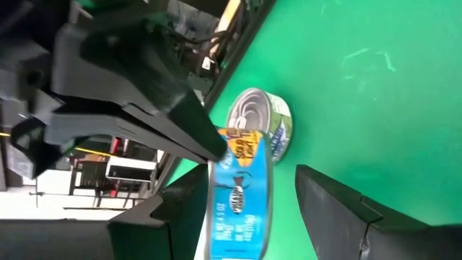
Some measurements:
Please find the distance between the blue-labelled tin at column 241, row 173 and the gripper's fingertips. 0.006m
